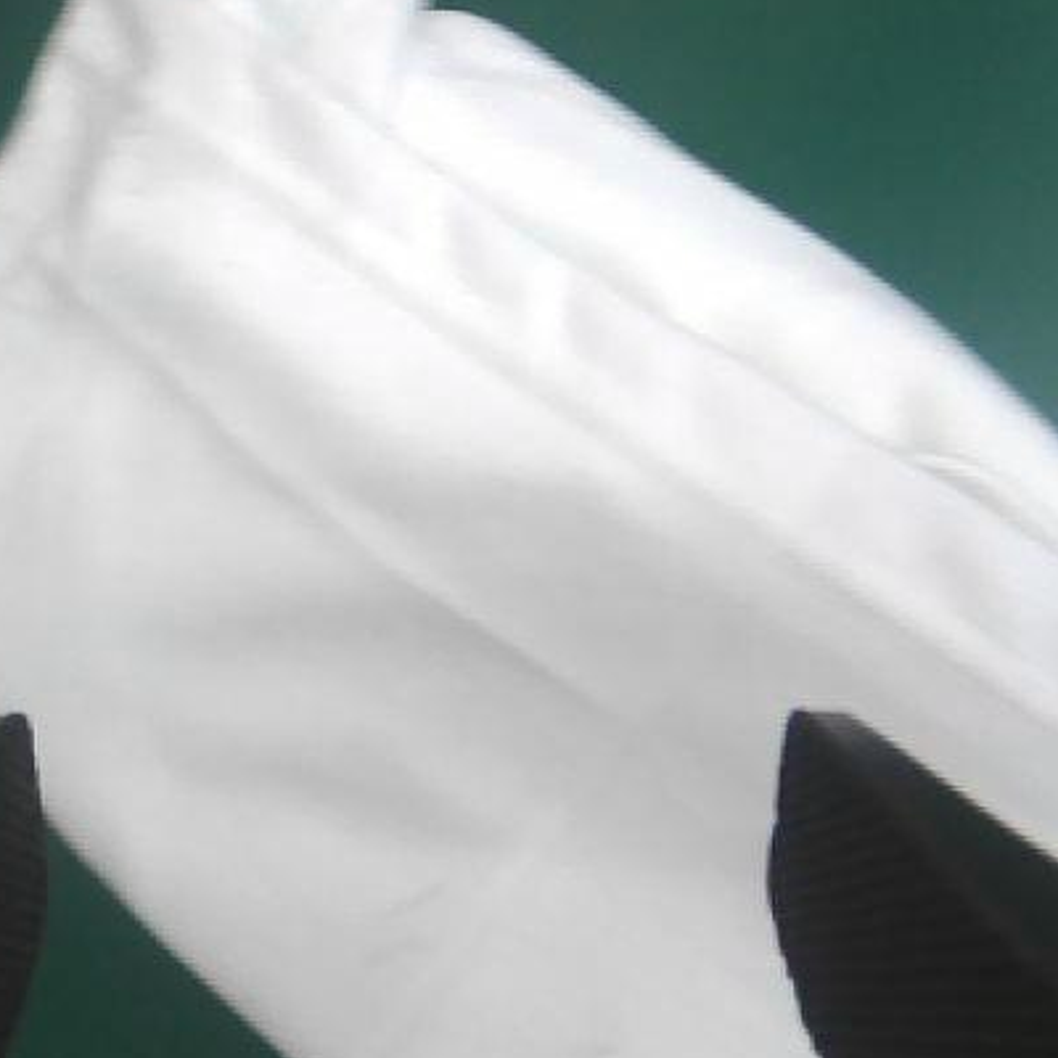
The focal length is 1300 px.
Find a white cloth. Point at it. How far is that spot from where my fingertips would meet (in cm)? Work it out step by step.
Where the fingertips would meet: pixel (398, 805), depth ≈ 12.2 cm
White cloth: pixel (406, 477), depth ≈ 25.7 cm
Forward = object depth − fingertip depth = 25.7 − 12.2 = 13.5 cm
Right of the fingertips ≈ 0.3 cm
Down from the fingertips ≈ -2.9 cm
Distance = √(forward² + right² + down²) = √(13.5² + 0.3² + (-2.9)²) = 13.8 cm
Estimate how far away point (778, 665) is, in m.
0.229
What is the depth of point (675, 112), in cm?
25.4
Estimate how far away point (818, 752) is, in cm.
10.9
